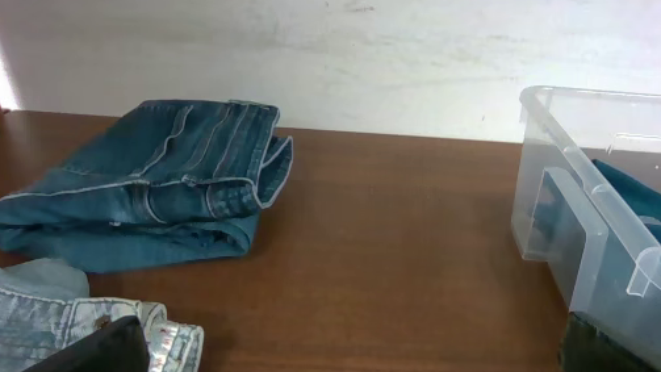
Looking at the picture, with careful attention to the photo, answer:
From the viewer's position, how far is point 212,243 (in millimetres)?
376

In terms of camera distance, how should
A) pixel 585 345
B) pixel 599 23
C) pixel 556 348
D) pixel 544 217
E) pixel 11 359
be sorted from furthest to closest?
pixel 599 23
pixel 544 217
pixel 556 348
pixel 11 359
pixel 585 345

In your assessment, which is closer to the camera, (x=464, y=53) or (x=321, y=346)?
(x=321, y=346)

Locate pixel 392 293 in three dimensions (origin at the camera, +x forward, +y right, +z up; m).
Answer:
(0.345, 0.051, -0.088)

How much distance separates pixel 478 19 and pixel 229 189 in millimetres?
387

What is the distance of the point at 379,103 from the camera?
60.3 centimetres

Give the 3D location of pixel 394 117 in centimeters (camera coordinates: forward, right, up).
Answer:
(61.1, 9.4, 9.8)

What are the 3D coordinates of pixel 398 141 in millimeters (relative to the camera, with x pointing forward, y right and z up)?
(603, 98, 64)

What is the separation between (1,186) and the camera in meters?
0.486

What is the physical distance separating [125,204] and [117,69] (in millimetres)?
355

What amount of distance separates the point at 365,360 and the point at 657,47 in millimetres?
546

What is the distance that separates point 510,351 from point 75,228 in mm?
365

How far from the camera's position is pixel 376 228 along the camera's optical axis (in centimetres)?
42.3

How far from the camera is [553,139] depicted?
0.962 ft

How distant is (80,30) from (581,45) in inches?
26.60

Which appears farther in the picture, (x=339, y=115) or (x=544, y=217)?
(x=339, y=115)

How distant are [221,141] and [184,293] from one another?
16.7cm

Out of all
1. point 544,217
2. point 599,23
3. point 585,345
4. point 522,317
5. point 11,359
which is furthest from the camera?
point 599,23

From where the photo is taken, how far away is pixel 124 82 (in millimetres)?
638

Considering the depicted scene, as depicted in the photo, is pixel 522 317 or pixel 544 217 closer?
pixel 522 317

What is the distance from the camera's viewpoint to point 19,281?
28.7 centimetres

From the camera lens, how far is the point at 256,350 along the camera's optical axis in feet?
0.977

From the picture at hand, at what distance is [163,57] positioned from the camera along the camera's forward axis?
611 millimetres
